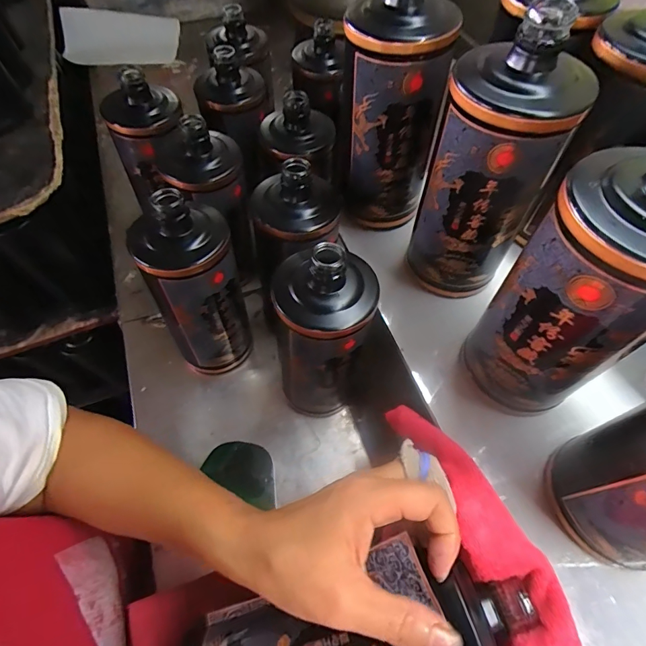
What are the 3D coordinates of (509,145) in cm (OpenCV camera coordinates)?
(10.6, -10.1, 22.2)

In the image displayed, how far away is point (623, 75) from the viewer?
0.246m

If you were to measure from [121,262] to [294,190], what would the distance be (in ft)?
1.023

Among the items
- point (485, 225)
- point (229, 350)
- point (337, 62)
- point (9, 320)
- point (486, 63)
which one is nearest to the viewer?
point (486, 63)

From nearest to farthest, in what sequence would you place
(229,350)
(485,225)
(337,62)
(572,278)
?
(572,278)
(485,225)
(229,350)
(337,62)

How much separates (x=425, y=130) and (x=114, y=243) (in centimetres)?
42.4

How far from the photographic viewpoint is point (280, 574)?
19.5cm

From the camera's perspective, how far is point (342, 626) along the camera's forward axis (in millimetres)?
182

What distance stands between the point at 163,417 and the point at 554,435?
354 mm

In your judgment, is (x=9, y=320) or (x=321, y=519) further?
(x=9, y=320)

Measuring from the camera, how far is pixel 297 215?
326mm

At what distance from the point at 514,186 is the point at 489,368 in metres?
0.120

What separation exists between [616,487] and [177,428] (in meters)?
0.359

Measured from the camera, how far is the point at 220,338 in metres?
0.379

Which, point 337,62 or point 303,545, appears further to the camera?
point 337,62

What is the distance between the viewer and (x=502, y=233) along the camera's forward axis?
28.2 centimetres

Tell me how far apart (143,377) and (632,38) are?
498 mm

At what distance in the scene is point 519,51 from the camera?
0.696 feet

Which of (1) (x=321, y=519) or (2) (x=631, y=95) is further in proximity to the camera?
(2) (x=631, y=95)

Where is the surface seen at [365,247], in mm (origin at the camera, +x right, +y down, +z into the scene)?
(42, -74, 382)

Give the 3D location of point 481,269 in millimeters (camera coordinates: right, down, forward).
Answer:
(131, -44, 322)

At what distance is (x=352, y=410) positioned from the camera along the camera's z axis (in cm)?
40.6

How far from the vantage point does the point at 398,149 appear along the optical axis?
1.027ft
